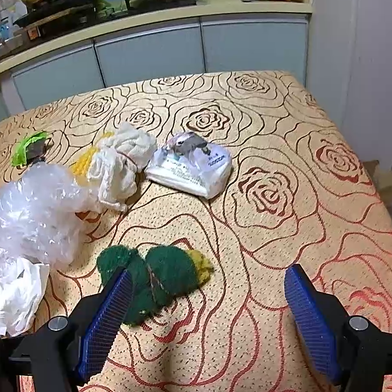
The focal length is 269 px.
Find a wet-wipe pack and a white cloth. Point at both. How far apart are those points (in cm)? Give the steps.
Wet-wipe pack: at (194, 170), depth ≈ 22.8 cm
White cloth: at (124, 161), depth ≈ 23.3 cm
Offset across the image ≈ 6.5 cm
Depth offset = 23.3 − 22.8 = 0.5 cm
Straight-line distance = √(offset across the image² + depth offset²) = √(6.5² + 0.5²) = 6.5 cm
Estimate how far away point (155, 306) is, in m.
0.16
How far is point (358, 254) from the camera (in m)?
0.18
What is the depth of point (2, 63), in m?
0.68
